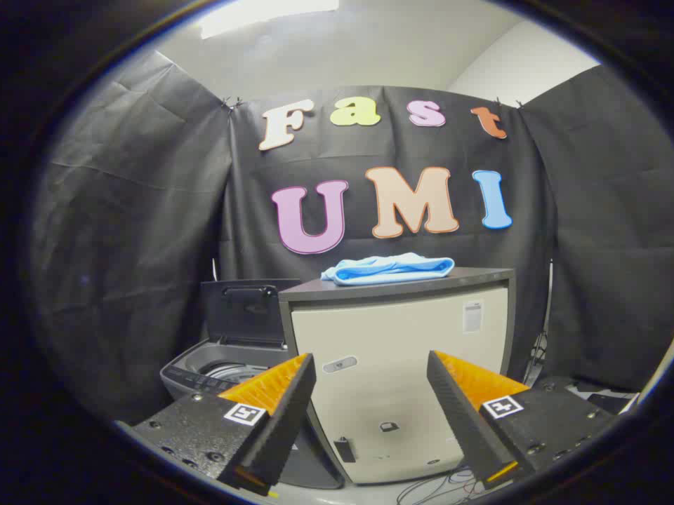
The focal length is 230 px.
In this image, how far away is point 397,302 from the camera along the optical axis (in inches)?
12.48

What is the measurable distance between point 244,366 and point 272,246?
20.78 inches

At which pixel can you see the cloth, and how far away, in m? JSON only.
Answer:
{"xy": [390, 269], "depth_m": 0.362}

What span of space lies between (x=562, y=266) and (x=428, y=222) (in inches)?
31.00

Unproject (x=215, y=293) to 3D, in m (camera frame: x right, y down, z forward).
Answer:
(-0.413, 0.150, 0.689)

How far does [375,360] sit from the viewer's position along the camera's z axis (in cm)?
31.3

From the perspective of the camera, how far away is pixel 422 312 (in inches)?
12.21

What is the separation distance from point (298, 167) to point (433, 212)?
0.59m

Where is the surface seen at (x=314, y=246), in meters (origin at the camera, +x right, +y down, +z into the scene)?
(-0.089, -0.027, 0.883)

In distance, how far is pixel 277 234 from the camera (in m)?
0.90

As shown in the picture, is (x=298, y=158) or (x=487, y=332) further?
(x=298, y=158)

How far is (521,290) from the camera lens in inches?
30.67

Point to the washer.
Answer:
(215,367)

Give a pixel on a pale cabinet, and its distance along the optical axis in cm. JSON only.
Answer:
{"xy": [403, 365], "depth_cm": 30.7}

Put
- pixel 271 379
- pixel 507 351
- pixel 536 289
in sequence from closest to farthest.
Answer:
1. pixel 271 379
2. pixel 507 351
3. pixel 536 289

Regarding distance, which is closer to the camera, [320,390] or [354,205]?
[320,390]

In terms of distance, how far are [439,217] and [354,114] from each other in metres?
0.70

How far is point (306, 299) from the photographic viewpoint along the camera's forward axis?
32.7cm

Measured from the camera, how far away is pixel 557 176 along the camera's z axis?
0.72m

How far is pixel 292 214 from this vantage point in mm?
894
